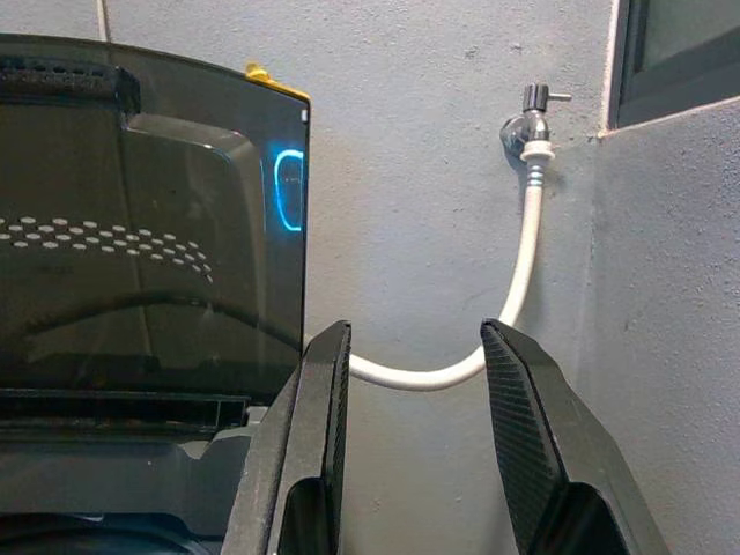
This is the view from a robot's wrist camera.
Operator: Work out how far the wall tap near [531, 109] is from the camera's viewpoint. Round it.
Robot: 52 cm, roughly.
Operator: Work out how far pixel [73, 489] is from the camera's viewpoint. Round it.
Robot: 39 cm, roughly.
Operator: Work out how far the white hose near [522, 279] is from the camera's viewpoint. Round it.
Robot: 47 cm, roughly.
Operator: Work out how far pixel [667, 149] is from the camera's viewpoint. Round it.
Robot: 45 cm, roughly.
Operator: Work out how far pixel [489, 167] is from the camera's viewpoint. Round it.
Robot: 57 cm, roughly.
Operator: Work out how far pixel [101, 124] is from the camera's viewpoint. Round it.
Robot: 36 cm, roughly.
